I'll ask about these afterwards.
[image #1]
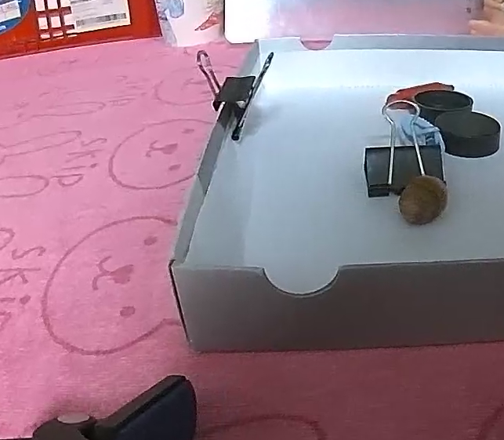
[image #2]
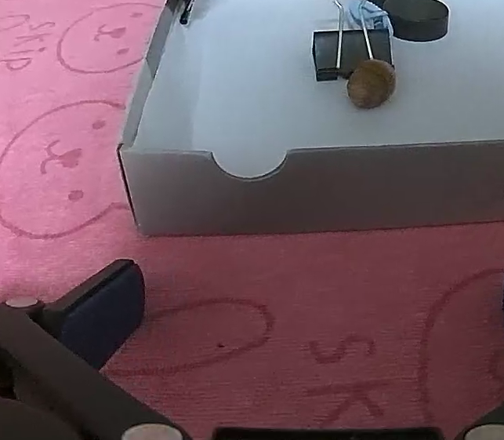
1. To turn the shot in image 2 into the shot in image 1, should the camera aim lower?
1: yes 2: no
2
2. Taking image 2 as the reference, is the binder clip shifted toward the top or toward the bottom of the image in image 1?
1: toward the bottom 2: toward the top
1
